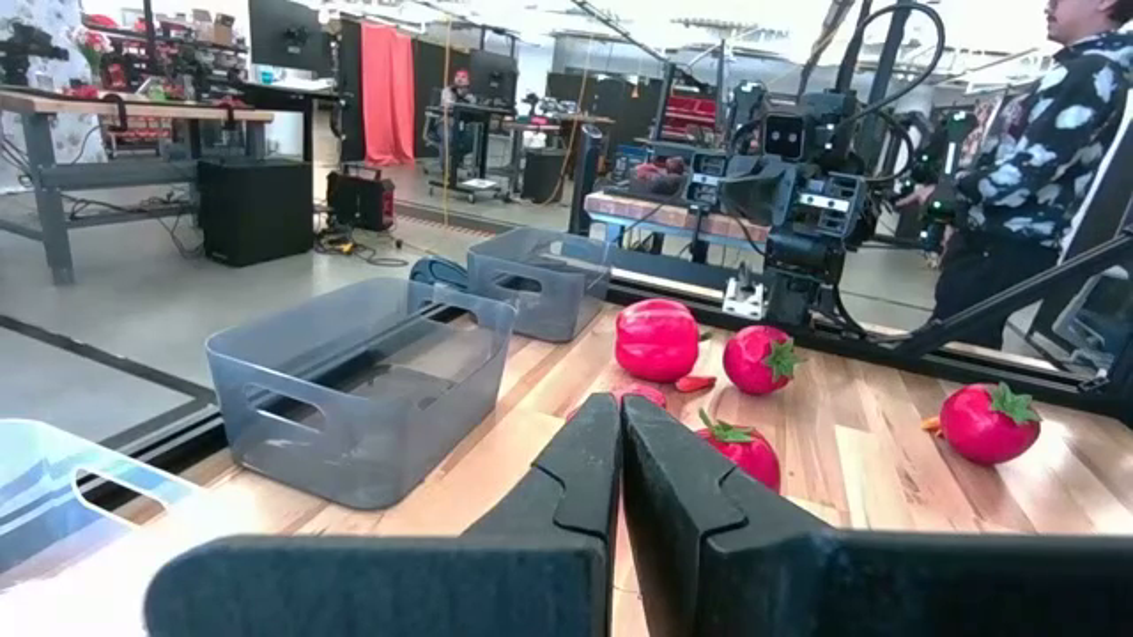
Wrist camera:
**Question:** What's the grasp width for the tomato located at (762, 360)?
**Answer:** 67 millimeters

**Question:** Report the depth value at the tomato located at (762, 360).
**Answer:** 540 millimeters

